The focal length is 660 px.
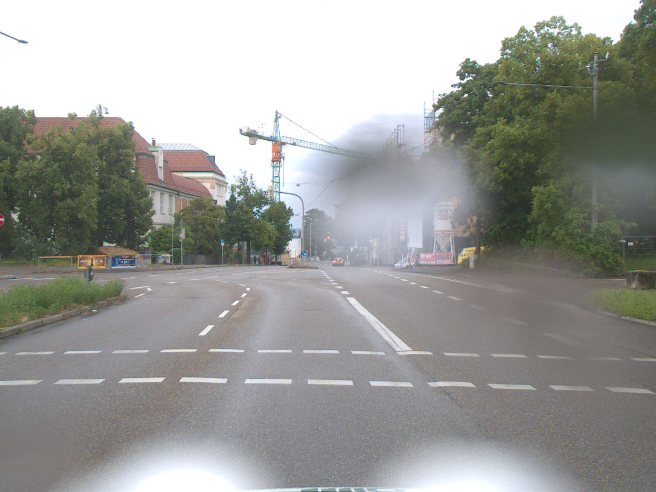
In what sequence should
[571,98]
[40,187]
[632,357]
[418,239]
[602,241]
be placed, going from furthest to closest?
[418,239]
[40,187]
[571,98]
[602,241]
[632,357]

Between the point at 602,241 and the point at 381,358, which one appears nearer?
the point at 381,358

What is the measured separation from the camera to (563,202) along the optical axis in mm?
34739

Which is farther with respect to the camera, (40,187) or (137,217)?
(137,217)

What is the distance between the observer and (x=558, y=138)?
37.0 meters

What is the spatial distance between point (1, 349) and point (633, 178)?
39083 mm

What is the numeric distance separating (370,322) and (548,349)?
3.91 m

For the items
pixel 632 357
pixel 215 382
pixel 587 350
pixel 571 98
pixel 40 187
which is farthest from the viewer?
pixel 40 187

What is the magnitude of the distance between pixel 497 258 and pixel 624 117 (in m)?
12.4

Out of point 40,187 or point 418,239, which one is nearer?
point 40,187

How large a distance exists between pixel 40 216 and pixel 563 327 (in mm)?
44782

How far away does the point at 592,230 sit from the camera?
113 ft

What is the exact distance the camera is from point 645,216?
46.3 metres

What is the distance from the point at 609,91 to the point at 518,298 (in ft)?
72.1

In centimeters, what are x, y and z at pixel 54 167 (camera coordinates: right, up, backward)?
(-2025, 556, -4874)

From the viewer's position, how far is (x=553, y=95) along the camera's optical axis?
121 feet

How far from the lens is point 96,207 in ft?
175

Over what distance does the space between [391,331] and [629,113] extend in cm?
3137

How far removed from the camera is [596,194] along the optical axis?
34.5 meters

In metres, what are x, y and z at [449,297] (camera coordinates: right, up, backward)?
(3.89, -1.56, -21.24)

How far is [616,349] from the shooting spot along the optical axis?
10707mm

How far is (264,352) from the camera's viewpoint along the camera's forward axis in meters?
9.58

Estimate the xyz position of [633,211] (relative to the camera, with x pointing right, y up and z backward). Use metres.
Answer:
(18.84, 2.01, -41.11)
